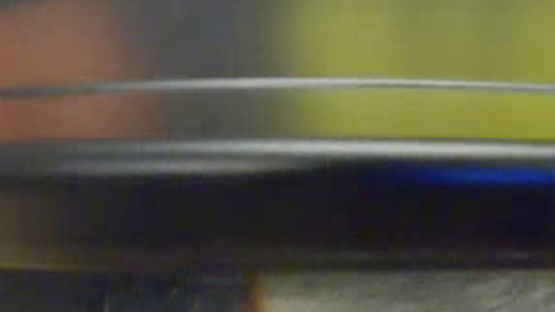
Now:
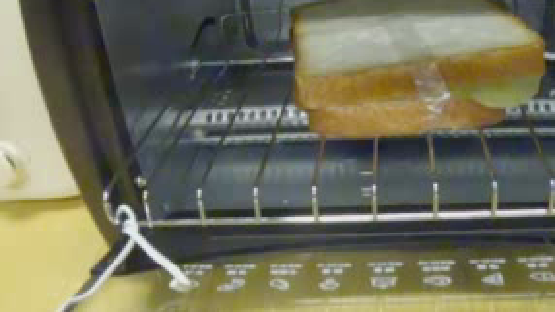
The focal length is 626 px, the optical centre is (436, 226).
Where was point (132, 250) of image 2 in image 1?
out of view
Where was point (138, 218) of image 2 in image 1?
out of view
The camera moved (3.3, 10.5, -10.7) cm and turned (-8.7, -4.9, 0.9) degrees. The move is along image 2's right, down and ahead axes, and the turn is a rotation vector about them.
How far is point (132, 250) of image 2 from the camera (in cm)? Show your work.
In image 1: out of view, so can't triangulate
Estimated depth ≈ 24.4 cm
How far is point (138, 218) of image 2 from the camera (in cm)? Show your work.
In image 1: out of view, so can't triangulate
Estimated depth ≈ 24.5 cm
